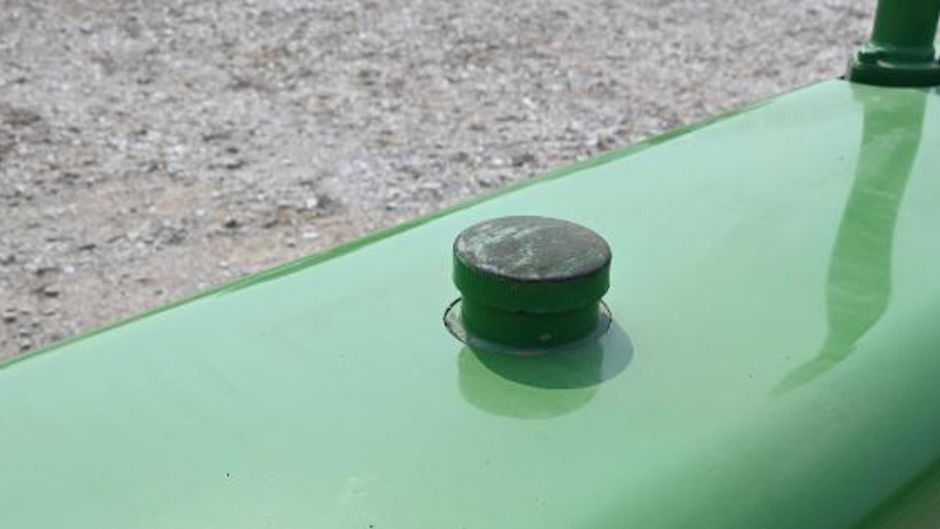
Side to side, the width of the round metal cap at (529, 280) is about 0.084 meters.
